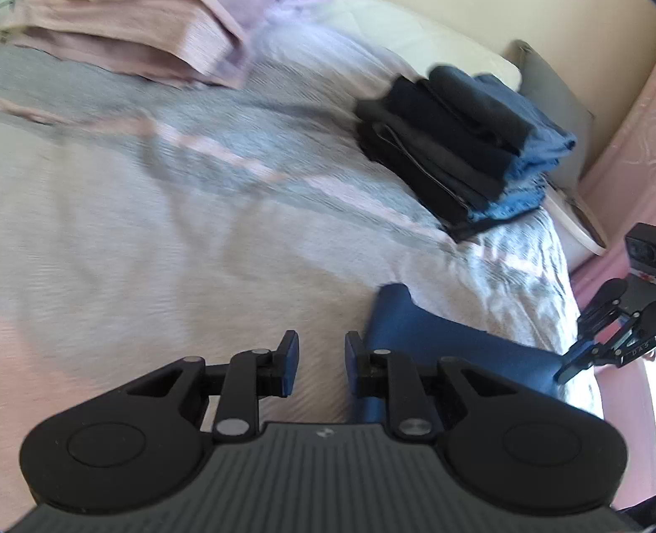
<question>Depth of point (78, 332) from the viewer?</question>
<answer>Estimated at 159 millimeters.</answer>
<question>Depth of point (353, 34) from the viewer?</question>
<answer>Estimated at 540 millimeters.</answer>
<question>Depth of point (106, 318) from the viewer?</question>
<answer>Estimated at 174 millimeters.</answer>
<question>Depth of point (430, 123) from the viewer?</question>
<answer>Estimated at 349 millimeters.</answer>
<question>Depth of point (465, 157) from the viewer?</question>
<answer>Estimated at 328 millimeters.</answer>
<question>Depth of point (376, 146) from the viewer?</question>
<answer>Estimated at 406 millimeters.</answer>
